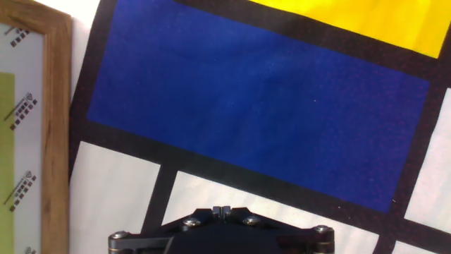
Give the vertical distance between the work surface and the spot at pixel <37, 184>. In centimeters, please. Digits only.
3.5
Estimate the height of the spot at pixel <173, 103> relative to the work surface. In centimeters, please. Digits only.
0.0
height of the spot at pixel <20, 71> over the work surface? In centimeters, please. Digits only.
5.6
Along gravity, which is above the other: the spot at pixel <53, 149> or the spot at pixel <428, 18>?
spot at pixel <53, 149>
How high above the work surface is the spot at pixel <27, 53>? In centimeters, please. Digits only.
4.9
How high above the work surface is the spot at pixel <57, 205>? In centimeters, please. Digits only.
1.8
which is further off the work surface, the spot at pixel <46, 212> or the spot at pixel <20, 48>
spot at pixel <20, 48>
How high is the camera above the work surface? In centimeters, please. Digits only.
36.9
